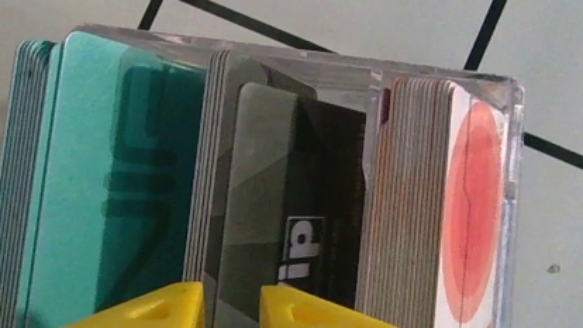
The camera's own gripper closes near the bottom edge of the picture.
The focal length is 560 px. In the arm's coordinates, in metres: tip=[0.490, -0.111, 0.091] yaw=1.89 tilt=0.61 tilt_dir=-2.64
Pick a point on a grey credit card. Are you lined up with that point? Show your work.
Grey credit card: pixel (296, 172)
Going straight down, the gripper lands at: (242, 292)
Error right in the picture ≈ 0.010 m
Error up in the picture ≈ 0.025 m
Picture right, in the arm's axes = (cos(yaw), sin(yaw)) = (cos(1.89), sin(1.89)) = (-0.314, 0.949)
Picture up, in the arm's axes = (-sin(yaw), cos(yaw)) = (-0.949, -0.314)
Move = error right * picture right + error up * picture up = 0.010 * (-0.314, 0.949) + 0.025 * (-0.949, -0.314) = (-0.027, 0.002) m
New position = tip + move = (0.490, -0.111) + (-0.027, 0.002) = (0.463, -0.109) m
Distance to move = sqrt((-0.027)^2 + 0.002^2) = 0.027 m
Lined up (within 0.02 m)? 0.027 >= 0.02, so no
